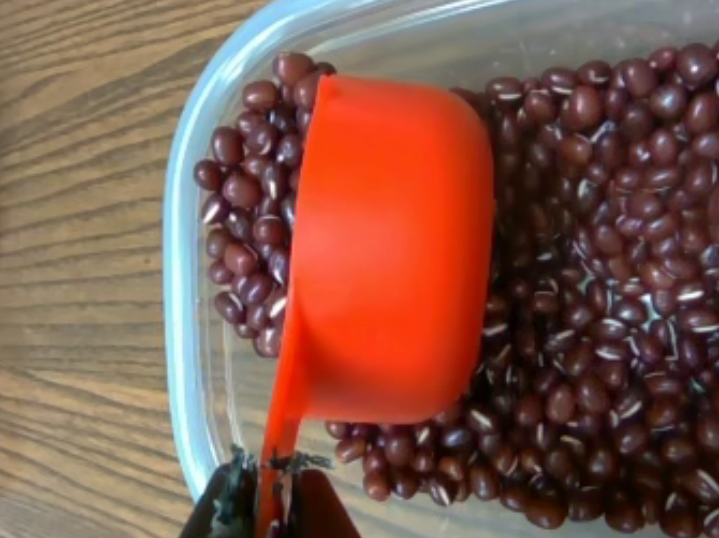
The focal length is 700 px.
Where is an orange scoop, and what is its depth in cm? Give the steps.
Pixel: (395, 176)
Endpoints: (292, 267), (485, 293)
Apparent span = sqrt((485 - 292)^2 + (293 - 267)^2) = 195 px
Real span: about 3.3 cm
Depth = focal length * real span / apparent span = 700 * 3.3 / 195 = 11.8 cm
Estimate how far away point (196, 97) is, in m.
0.13
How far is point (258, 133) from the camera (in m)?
0.13
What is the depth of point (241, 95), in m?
0.14
